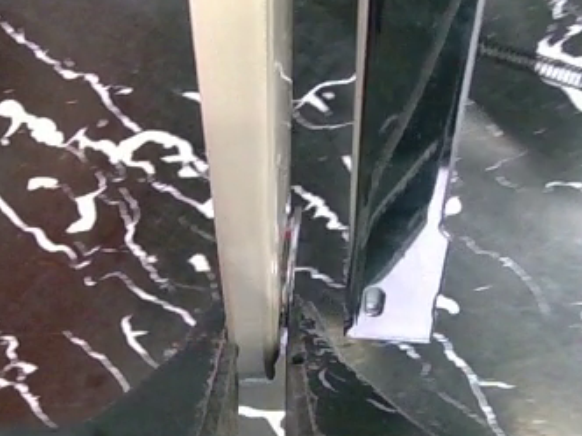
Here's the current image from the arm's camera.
Operator: Which one is farther, camera-wise: the spot at (225, 366) or the spot at (176, 160)? Use a full sentence.
Robot: Measured from the camera, the farther of the spot at (225, 366) and the spot at (176, 160) is the spot at (176, 160).
Operator: What's the depth to the spot at (120, 98), in inches? Use a full sentence.
Robot: From the look of it, the spot at (120, 98) is 9.7 inches from the camera.
Operator: Give an estimate of the distance between the spot at (547, 123) and the spot at (567, 95). Report lengths in inches. Use a full sentence.
Robot: The real-world distance between the spot at (547, 123) and the spot at (567, 95) is approximately 0.4 inches.
Operator: The spot at (547, 123) — depth, in inches? Use a full sentence.
Robot: Looking through the camera, the spot at (547, 123) is about 8.8 inches away.
Operator: Quick sanity check: the spot at (83, 218) more than 5 inches out from the camera?
Robot: yep
Operator: Distance between the spot at (120, 98) and the spot at (565, 242) please
Report lengths in inches. Use a full sentence.
Robot: The distance of the spot at (120, 98) from the spot at (565, 242) is about 6.4 inches.
Operator: How far away does the spot at (567, 95) sit from the point where this was shot, in inches? Use a full sentence.
Robot: From the viewpoint of this photo, the spot at (567, 95) is 8.7 inches away.
Operator: For the log: distance between the spot at (176, 160) and the spot at (83, 218), in inches? Use a full sentence.
Robot: In the real scene, the spot at (176, 160) and the spot at (83, 218) are separated by 1.7 inches, point to point.
